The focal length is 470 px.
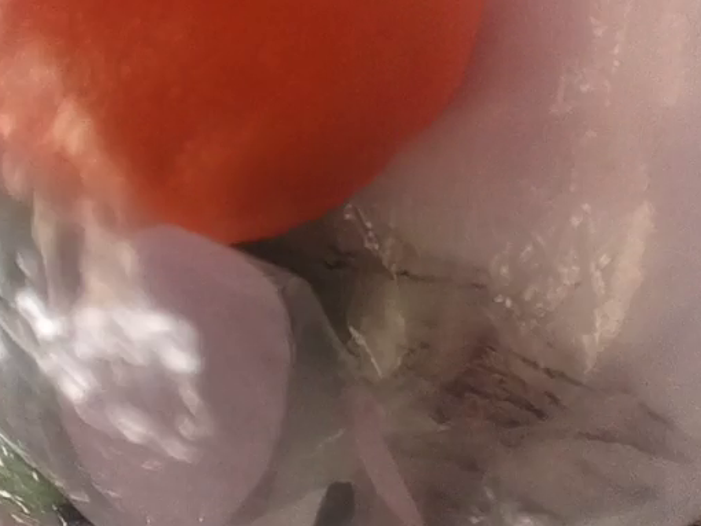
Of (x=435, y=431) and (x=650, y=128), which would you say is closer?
(x=650, y=128)

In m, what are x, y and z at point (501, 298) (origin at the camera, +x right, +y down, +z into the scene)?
(0.023, 0.005, 0.070)

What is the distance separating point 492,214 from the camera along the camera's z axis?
69 mm

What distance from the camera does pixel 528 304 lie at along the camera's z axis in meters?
0.067

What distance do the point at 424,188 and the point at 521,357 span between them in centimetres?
3.1

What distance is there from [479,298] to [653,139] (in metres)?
0.036

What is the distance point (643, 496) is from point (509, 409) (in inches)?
1.06

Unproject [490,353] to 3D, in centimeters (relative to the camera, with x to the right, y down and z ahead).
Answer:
(2.2, 1.5, 7.3)

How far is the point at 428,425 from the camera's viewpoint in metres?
0.083

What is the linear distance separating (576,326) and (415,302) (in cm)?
2.8

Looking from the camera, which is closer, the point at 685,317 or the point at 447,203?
the point at 685,317

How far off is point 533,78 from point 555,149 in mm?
11

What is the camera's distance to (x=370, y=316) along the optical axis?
89 mm

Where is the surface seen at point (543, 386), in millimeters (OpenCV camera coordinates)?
(30, 19, 67)

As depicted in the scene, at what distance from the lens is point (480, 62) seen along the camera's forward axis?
0.216ft

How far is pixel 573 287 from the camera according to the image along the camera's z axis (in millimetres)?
62

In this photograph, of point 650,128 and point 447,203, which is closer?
point 650,128

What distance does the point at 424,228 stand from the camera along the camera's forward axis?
3.06 inches

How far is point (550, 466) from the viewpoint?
6.7 centimetres

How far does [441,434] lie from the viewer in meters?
0.081

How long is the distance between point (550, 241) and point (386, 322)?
0.113 feet
